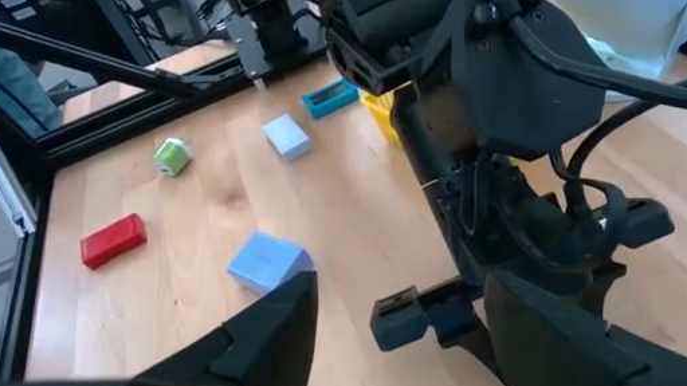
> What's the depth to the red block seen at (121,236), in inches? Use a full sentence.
The red block seen at (121,236) lies at roughly 17.4 in from the camera.
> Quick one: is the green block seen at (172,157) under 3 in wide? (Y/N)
Y
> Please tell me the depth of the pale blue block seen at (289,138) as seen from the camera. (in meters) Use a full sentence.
From the lens, the pale blue block seen at (289,138) is about 0.481 m away.
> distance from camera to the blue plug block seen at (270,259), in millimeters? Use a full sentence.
The camera is separated from the blue plug block seen at (270,259) by 367 mm.
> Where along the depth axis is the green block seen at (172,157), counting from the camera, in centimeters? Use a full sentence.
The range from the camera to the green block seen at (172,157) is 49.8 cm.
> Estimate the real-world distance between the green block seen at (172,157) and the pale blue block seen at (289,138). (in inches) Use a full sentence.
The distance from the green block seen at (172,157) to the pale blue block seen at (289,138) is 5.5 in.
